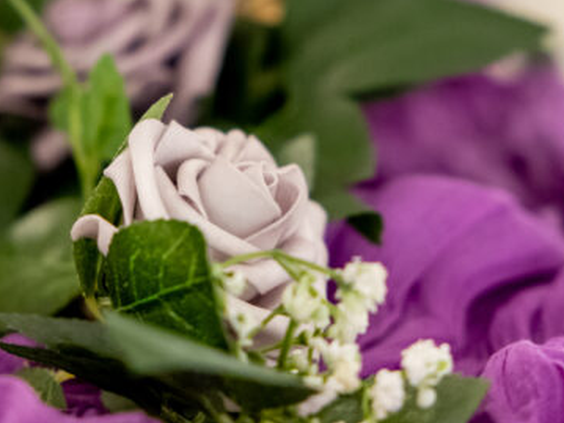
How far is the green foliage at <388, 32> from where the picture was taken? In cm, please. Tell me briefly. Roughly 89.1 cm.
Give the depth of the baby's breath sprig relative to the camera. In cm, please. Tell me briefly. The baby's breath sprig sits about 70.8 cm away.
What distance separates the lavender rose at <217, 203> from the camera? In cm, please. Tell me briefly. Close to 70.0 cm.
what is distance of point <473, 286> to the camera
In cm, please. Tell me briefly. The depth is 79.5 cm.
In this picture, how far from the camera is point <236, 206>? In cm, please. Tell me briefly. Estimated at 70.1 cm.
Looking at this photo, what's the depth of the green leaf at <146, 357>? In cm, please. Tell me briefly. Roughly 63.8 cm from the viewpoint.
Less than 100 cm between the lens and point <341, 316>? Write 1 for yes and 0 for no. 1
